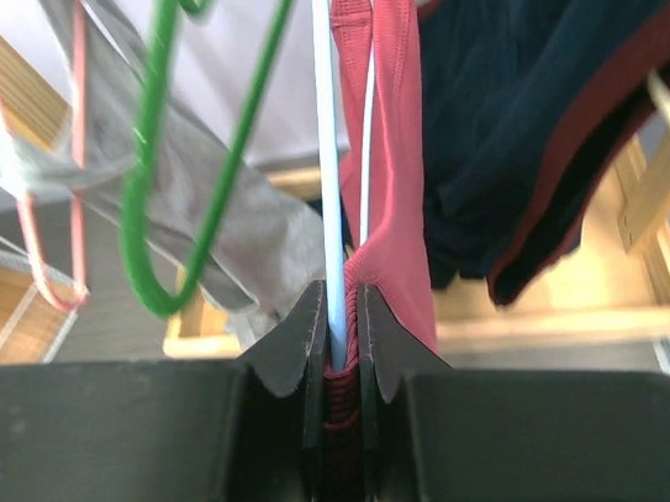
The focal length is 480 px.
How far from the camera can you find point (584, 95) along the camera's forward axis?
0.23 meters

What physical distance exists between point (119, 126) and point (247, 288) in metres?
0.17

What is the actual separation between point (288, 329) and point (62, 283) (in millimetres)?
712

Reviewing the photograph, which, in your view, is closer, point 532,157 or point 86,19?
point 532,157

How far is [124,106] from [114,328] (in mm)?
374

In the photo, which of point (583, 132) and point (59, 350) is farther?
point (59, 350)

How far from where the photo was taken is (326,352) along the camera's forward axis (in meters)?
0.11

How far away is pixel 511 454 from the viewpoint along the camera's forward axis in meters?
0.03

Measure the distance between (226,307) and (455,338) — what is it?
23.6cm

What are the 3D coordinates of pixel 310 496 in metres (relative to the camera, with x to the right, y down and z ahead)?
(-0.004, 0.040, 0.081)

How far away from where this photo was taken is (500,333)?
1.606 ft

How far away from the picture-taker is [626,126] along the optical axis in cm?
22.6

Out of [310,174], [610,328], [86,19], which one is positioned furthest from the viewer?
[310,174]

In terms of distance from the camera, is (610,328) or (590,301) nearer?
(610,328)

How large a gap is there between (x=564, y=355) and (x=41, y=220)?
0.79m

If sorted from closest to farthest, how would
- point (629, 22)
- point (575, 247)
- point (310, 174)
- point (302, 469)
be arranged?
point (302, 469) < point (629, 22) < point (575, 247) < point (310, 174)

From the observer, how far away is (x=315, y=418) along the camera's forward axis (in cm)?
7.9

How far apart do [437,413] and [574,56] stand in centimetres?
23.0

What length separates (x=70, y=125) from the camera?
327mm

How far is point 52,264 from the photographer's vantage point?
0.74 meters

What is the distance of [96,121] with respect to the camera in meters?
0.36

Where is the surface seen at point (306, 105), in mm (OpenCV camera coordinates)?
(-38, -198, 652)

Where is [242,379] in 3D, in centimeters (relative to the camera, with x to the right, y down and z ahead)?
(-0.7, 1.0, 3.9)
